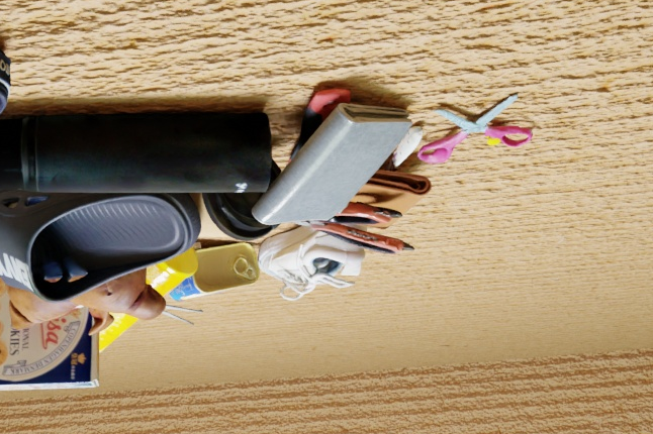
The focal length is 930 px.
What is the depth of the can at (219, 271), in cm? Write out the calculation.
Edge pixels: (168, 293), (259, 273)
Physical span across the line of sight ≈ 12.4 cm
Span in the image = √((259 - 168)² + (293 - 273)²) = 93 px
Depth = focal length · physical span / span in the image = 930 · 12.4 / 93 = 124.0 cm
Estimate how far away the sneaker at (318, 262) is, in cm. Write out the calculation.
Edge pixels: (257, 255), (365, 255)
Physical span across the line of sight ≈ 13.4 cm
Span in the image = 365 - 257 = 108 px
Depth = focal length · physical span / span in the image = 930 · 13.4 / 108 = 115.4 cm
